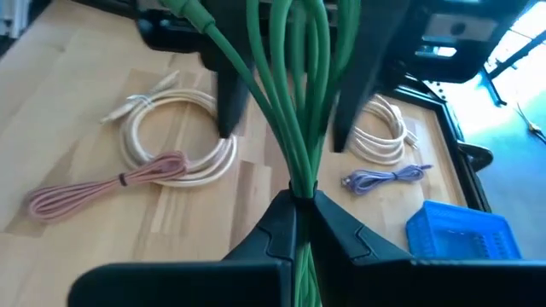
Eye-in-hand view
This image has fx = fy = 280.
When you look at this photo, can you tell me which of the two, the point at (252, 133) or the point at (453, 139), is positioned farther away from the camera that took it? the point at (453, 139)
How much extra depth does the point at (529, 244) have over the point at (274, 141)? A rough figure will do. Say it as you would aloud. one hundred thirty-one centimetres
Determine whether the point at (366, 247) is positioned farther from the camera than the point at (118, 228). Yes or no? no
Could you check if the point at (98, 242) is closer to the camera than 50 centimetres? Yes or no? yes
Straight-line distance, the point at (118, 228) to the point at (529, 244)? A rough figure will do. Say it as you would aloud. two hundred thirty-one centimetres
